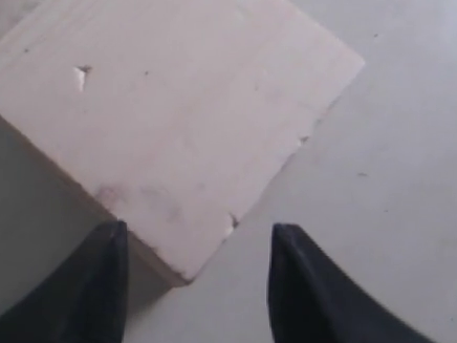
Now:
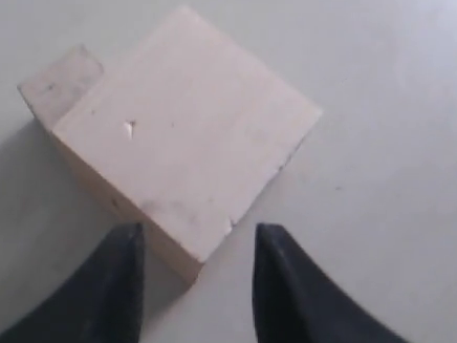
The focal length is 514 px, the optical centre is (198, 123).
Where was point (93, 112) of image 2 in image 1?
[28, 50]
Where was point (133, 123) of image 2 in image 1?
[87, 69]
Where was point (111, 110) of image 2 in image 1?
[55, 48]
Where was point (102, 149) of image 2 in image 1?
[38, 107]
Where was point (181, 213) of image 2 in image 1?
[155, 206]
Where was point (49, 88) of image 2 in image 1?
out of view
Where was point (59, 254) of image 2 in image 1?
out of view
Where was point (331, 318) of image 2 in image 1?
on the gripper
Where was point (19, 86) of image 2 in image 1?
out of view
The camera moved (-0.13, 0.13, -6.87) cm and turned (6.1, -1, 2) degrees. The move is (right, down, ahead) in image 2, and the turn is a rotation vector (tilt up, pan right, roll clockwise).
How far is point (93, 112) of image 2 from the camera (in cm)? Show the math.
Same point in image 1: (28, 50)
Lens distortion: small
With the camera's turn undone = (28, 50) rotated by (-6.1, 1, -2) degrees = (38, 111)
Shift in x = 38 - 93 = -55 px
Pixels from centre = 38 - 198 = -160 px
Depth = (focal length × move right - pixels from centre × move ahead) / shift = (514 × (-0.13) - (-160) × (-6.87)) / (-55) = (-66.82 - 1099.2) / (-55) = -1166.02 / (-55) = 21.2 cm
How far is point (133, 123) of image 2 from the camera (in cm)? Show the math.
Same point in image 1: (87, 69)
Lens distortion: small
With the camera's turn undone = (87, 69) rotated by (-6.1, 1, -2) degrees = (96, 128)
Shift in x = 96 - 133 = -37 px
Pixels from centre = 96 - 198 = -102 px
Depth = (focal length × move right - pixels from centre × move ahead) / shift = (514 × (-0.13) - (-102) × (-6.87)) / (-37) = (-66.82 - 700.74) / (-37) = -767.56 / (-37) = 20.7 cm
